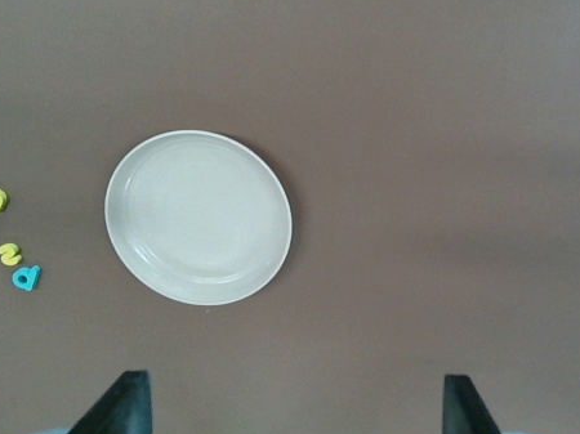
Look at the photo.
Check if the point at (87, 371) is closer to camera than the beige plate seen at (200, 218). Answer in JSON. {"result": false}
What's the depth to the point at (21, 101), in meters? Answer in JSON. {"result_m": 0.537}
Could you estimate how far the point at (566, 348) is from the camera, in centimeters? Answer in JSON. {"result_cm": 56.9}
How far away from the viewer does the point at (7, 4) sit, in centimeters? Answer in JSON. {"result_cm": 50.3}
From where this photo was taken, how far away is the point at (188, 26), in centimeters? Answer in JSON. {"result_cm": 49.0}
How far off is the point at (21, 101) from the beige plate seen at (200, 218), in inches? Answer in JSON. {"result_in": 8.6}
